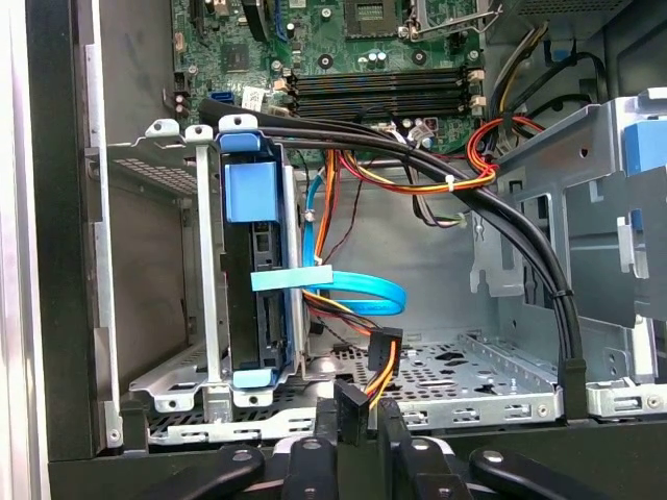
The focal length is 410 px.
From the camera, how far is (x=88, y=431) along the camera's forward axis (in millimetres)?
167

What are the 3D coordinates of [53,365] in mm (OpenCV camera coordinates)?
(-114, 45, 167)

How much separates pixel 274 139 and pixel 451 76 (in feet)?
0.532

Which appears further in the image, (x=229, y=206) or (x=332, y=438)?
(x=229, y=206)

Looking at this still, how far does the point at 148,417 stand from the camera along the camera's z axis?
17.8 cm

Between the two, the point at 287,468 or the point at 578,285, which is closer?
the point at 287,468

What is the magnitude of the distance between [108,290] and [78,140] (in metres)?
0.064

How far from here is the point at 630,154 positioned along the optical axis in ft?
0.584

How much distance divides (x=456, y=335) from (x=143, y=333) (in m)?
0.235

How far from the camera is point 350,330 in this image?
1.108 feet

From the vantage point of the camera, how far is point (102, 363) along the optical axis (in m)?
0.173

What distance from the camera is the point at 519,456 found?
0.103 meters

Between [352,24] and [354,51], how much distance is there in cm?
2.2

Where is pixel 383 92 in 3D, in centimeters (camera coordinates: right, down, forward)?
(3.9, -12.8, 32.4)

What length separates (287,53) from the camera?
32.8 centimetres

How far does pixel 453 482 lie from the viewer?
0.088m

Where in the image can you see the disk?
(240, 313)
